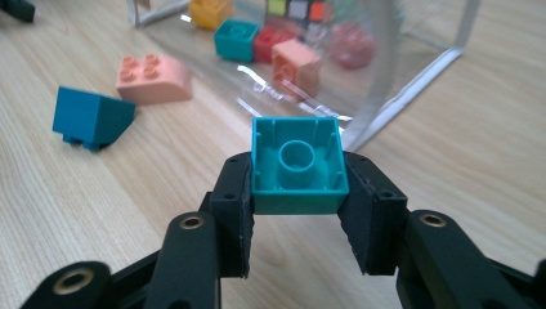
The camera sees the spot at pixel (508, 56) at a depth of 0.25 m.
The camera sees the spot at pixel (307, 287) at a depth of 0.13 m.
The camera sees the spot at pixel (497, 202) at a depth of 0.16 m.
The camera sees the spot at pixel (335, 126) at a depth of 0.10 m.
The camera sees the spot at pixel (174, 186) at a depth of 0.16 m.
